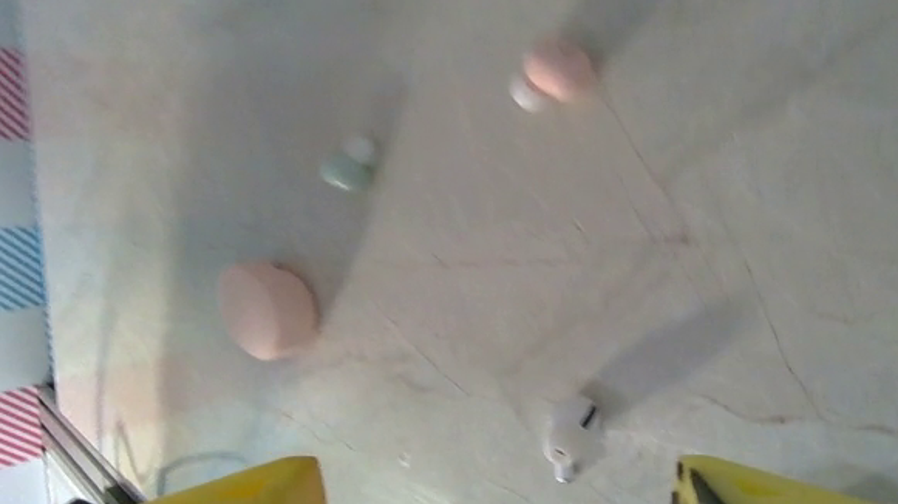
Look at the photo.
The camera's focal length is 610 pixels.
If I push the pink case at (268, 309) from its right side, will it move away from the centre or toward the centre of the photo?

away from the centre

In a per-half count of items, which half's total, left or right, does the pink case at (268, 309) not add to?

right

